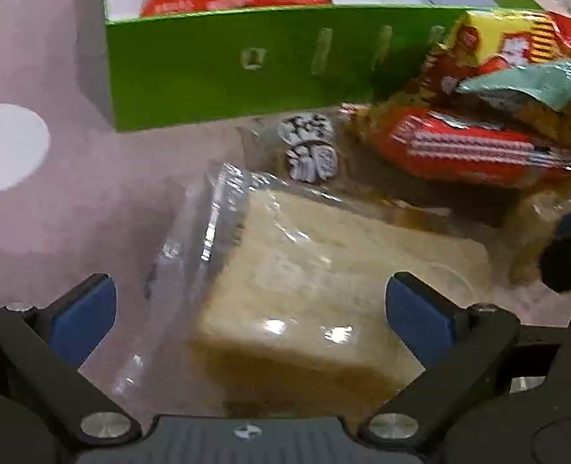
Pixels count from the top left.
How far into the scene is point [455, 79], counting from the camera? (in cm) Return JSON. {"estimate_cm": 23.5}
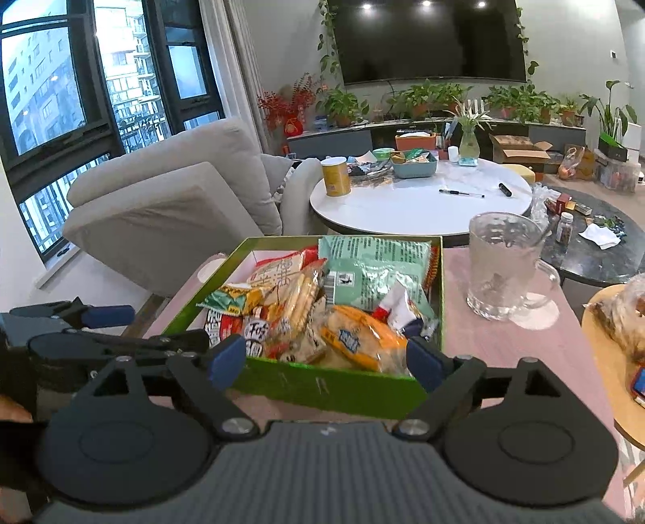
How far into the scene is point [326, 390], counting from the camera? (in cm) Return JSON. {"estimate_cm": 23.6}
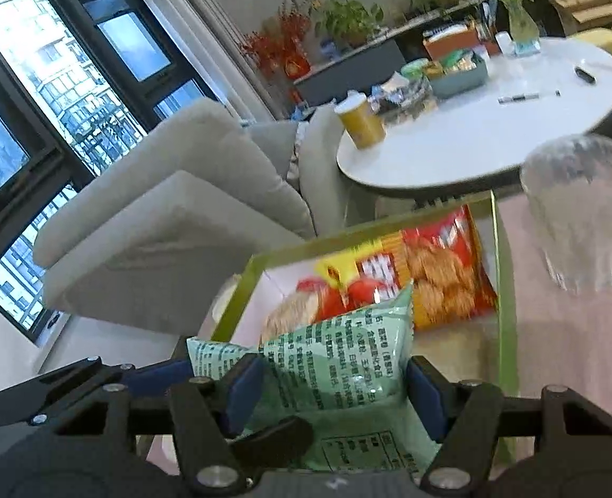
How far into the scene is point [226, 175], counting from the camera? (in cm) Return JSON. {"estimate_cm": 64.6}
